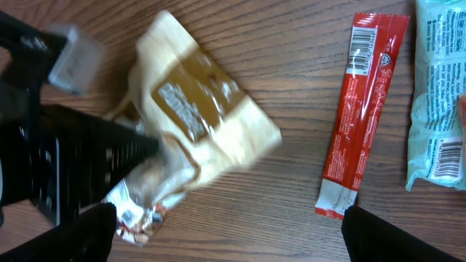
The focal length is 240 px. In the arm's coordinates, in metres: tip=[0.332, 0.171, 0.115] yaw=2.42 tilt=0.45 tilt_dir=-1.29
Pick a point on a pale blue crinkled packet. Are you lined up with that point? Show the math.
Pale blue crinkled packet: pixel (437, 94)
Going straight down, the gripper lands at: (284, 145)
Offset right in the image: about 0.094 m
Offset up in the image: about 0.046 m
Image right, in the arm's axes = (cos(yaw), sin(yaw)) = (cos(2.42), sin(2.42)) = (-0.751, 0.661)
Image up, in the arm's axes = (-sin(yaw), cos(yaw)) = (-0.661, -0.751)
Move = offset right * image right + offset up * image up = 0.094 * (-0.751, 0.661) + 0.046 * (-0.661, -0.751) = (-0.101, 0.028) m
Target = tip + move = (0.332, 0.171) + (-0.101, 0.028) = (0.231, 0.199) m
Length of the move = sqrt((-0.101)^2 + 0.028^2) = 0.105 m
Lined up (within 0.02 m)? 0.105 >= 0.02, so no
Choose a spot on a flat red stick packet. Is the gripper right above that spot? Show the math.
Flat red stick packet: pixel (361, 109)
Going straight down, the gripper lands at: (284, 145)
Offset right in the image: about 0.055 m
Offset up in the image: about 0.035 m
Image right, in the arm's axes = (cos(yaw), sin(yaw)) = (cos(2.42), sin(2.42)) = (-0.751, 0.661)
Image up, in the arm's axes = (-sin(yaw), cos(yaw)) = (-0.661, -0.751)
Move = offset right * image right + offset up * image up = 0.055 * (-0.751, 0.661) + 0.035 * (-0.661, -0.751) = (-0.064, 0.010) m
Target = tip + move = (0.332, 0.171) + (-0.064, 0.010) = (0.268, 0.181) m
Length of the move = sqrt((-0.064)^2 + 0.010^2) = 0.065 m
Lined up (within 0.02 m)? 0.065 >= 0.02, so no
